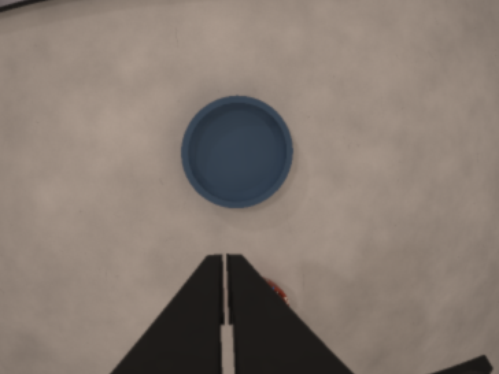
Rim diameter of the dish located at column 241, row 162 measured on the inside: 63 millimetres
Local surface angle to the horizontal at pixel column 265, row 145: 0 deg
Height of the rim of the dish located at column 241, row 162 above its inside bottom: 9 millimetres
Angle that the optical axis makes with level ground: 74 deg
